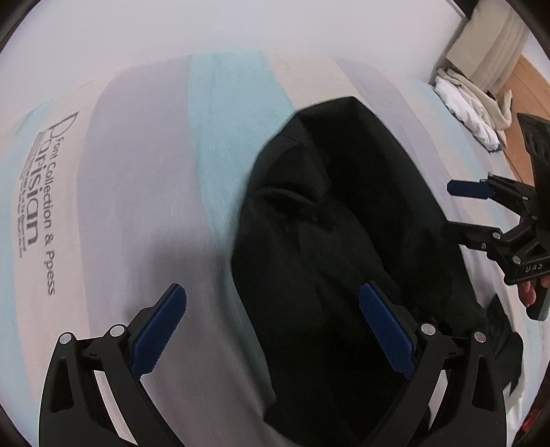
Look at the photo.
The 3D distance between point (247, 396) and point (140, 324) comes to 107 mm.
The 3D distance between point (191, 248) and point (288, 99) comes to 224 mm.
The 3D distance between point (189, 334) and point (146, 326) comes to 80 mm.
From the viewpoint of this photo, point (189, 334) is 134 mm away.
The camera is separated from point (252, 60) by 284 mm.
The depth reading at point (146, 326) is 67 mm.
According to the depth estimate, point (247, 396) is 119 mm from the camera.
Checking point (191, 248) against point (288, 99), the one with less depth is point (191, 248).
